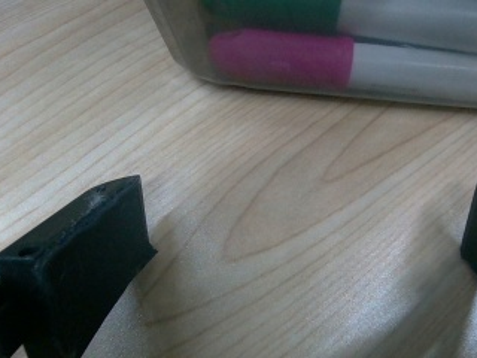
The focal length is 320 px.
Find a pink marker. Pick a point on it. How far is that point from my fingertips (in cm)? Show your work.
Where the fingertips would meet: at (302, 200), depth ≈ 11.4 cm
Pink marker: at (261, 57), depth ≈ 10.5 cm
Forward = object depth - fingertip depth = 10.5 - 11.4 = -0.9 cm
Right of the fingertips ≈ -1.4 cm
Down from the fingertips ≈ -4.7 cm
Total distance = sqrt(forward^2 + right^2 + down^2) = sqrt((-0.9)^2 + (-1.4)^2 + (-4.7)^2) = 5.0 cm
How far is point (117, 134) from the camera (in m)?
0.114
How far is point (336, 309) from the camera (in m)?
0.092
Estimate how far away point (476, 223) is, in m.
0.082
